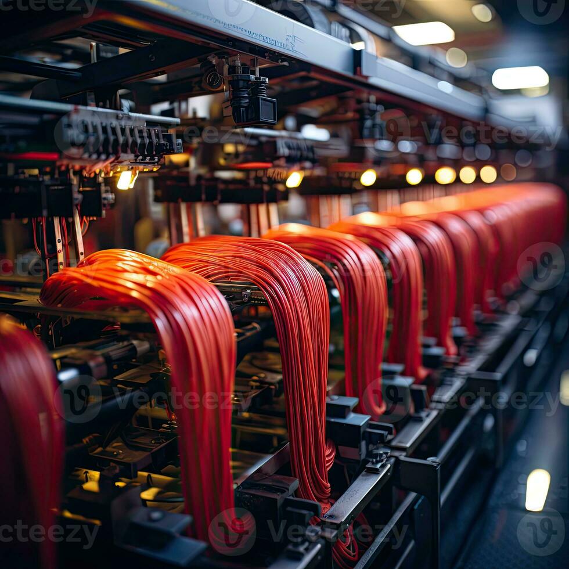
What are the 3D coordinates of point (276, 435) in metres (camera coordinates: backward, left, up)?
(-1.77, 0.03, -0.46)

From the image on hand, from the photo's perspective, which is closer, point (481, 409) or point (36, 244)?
point (36, 244)

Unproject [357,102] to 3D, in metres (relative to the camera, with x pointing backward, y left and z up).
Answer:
(-2.32, -0.29, 0.73)

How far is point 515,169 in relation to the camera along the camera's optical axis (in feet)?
21.5

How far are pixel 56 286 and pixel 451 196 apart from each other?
13.4ft

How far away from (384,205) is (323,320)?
3068 millimetres

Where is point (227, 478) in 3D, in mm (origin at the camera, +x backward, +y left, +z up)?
(-1022, 100, -342)

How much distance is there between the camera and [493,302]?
3232 mm

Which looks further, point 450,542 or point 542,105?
point 542,105

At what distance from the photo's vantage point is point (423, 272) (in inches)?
101

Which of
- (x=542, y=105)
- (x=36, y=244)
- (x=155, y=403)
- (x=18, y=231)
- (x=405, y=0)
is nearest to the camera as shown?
(x=155, y=403)

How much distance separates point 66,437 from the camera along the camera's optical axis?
1.04 metres

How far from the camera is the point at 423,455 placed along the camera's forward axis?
226 cm

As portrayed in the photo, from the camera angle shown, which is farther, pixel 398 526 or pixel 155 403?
pixel 398 526

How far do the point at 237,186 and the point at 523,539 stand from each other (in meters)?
1.72

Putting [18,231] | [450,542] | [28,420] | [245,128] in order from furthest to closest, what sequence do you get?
[18,231] → [450,542] → [245,128] → [28,420]

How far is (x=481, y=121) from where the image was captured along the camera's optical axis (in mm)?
3215

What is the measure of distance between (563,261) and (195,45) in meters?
4.69

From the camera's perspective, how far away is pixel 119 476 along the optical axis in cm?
101

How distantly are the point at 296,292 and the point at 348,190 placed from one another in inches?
57.8

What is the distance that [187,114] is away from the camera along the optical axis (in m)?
1.98

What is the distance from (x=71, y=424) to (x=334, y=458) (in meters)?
0.68

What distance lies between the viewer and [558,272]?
15.6ft
